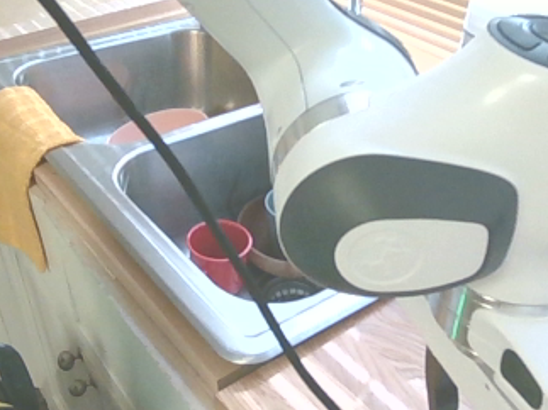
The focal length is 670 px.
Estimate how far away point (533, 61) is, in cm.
28.1
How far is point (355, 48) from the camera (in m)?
0.368
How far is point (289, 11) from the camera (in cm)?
36.2
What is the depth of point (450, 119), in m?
0.293
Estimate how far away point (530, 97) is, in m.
0.283
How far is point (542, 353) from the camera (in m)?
0.343
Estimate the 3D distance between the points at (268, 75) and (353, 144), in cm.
11.0
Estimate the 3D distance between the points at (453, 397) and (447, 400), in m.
0.006
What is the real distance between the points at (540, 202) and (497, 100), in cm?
5.4
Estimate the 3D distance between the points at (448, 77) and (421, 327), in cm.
23.5
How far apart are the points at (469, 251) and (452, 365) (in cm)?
17.2
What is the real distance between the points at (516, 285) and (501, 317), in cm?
2.2
